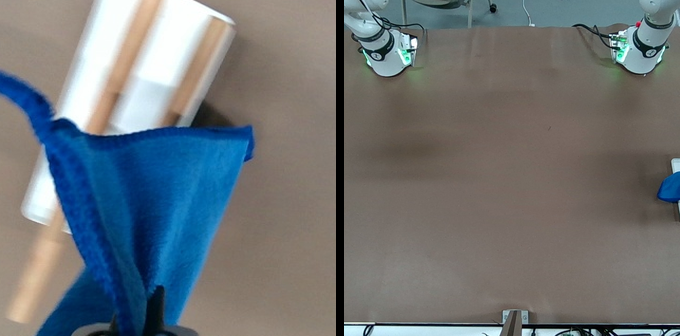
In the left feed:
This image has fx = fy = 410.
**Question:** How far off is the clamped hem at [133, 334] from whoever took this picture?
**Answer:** 12.3 centimeters.

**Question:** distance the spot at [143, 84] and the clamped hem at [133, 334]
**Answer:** 26.0 centimeters.

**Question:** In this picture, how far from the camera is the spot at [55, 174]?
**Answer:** 13.5 centimeters.

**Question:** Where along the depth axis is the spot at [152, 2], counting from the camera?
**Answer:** 32.6 centimeters.

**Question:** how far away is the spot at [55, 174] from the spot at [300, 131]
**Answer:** 29.7 centimeters.

